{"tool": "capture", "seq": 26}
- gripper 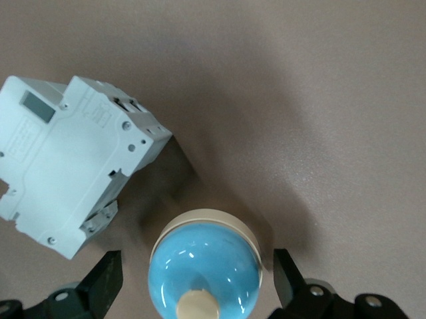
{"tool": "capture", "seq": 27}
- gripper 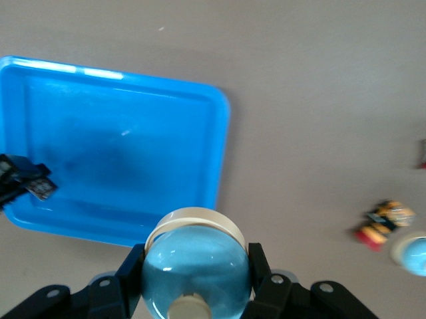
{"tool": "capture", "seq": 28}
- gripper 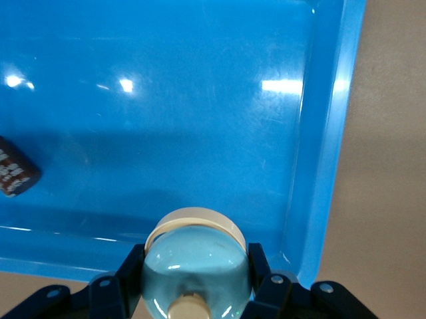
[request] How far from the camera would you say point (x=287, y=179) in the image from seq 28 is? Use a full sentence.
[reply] Point (x=287, y=179) in the image from seq 28 is at a depth of 8.5in.
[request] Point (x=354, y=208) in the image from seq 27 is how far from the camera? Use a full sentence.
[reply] From where the picture was taken, point (x=354, y=208) in the image from seq 27 is about 15.8in away.
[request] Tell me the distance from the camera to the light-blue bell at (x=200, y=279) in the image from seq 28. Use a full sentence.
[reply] The light-blue bell at (x=200, y=279) in the image from seq 28 is at a depth of 4.6in.
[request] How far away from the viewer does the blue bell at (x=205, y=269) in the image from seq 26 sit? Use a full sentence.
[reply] The blue bell at (x=205, y=269) in the image from seq 26 lies at roughly 4.6in from the camera.
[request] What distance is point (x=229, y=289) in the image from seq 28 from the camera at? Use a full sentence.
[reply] As far as I can tell, point (x=229, y=289) in the image from seq 28 is 4.7in from the camera.
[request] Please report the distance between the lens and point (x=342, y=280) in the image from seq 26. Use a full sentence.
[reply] The camera is separated from point (x=342, y=280) in the image from seq 26 by 5.9in.
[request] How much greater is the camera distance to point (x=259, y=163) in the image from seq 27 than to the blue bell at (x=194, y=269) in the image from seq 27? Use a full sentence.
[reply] Measured from the camera, point (x=259, y=163) in the image from seq 27 sits behind the blue bell at (x=194, y=269) in the image from seq 27 by 10.8in.
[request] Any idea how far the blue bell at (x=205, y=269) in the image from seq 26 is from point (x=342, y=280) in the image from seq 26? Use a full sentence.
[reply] The segment joining the blue bell at (x=205, y=269) in the image from seq 26 and point (x=342, y=280) in the image from seq 26 has a length of 3.4in.
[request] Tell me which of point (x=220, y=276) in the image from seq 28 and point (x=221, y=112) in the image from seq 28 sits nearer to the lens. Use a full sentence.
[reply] Out of point (x=220, y=276) in the image from seq 28 and point (x=221, y=112) in the image from seq 28, closest to the camera is point (x=220, y=276) in the image from seq 28.
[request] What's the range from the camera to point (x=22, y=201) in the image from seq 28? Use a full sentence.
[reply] The depth of point (x=22, y=201) in the image from seq 28 is 9.5in.
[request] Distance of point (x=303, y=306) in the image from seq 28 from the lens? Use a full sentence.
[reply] Measured from the camera, point (x=303, y=306) in the image from seq 28 is 4.0in away.
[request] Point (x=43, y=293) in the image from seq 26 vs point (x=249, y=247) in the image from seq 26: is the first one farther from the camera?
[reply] yes
